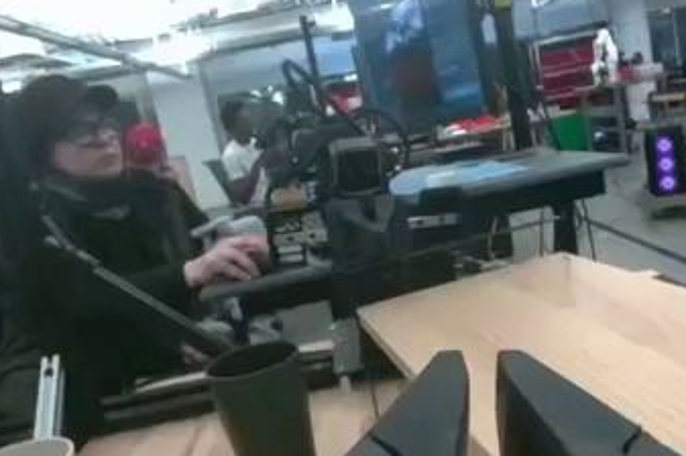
shift to point the jaws at the black cup (cm) = left 13.2, down 20.8
estimated depth of the black cup (cm) = 50.4
